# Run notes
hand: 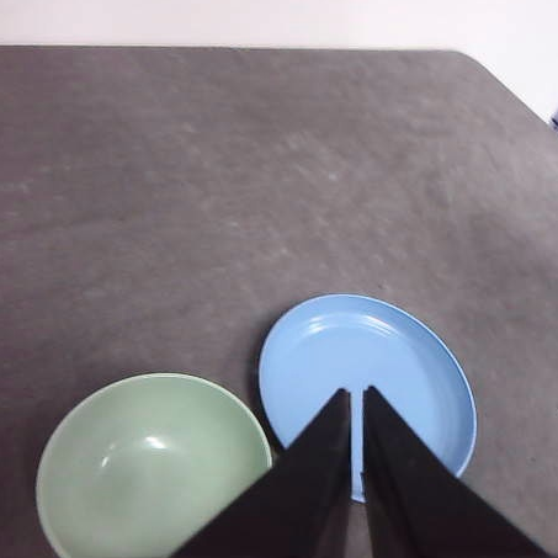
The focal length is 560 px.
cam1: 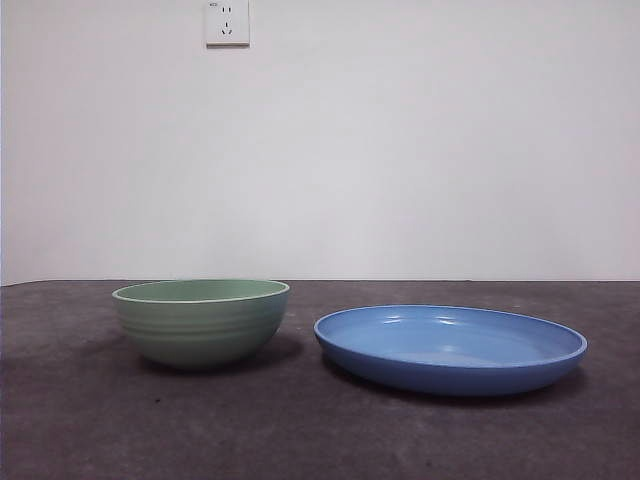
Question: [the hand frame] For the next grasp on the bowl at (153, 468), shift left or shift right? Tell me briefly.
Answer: Going by the photo, left.

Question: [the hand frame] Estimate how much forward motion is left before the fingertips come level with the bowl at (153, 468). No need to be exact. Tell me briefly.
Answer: Looks like 217 mm.

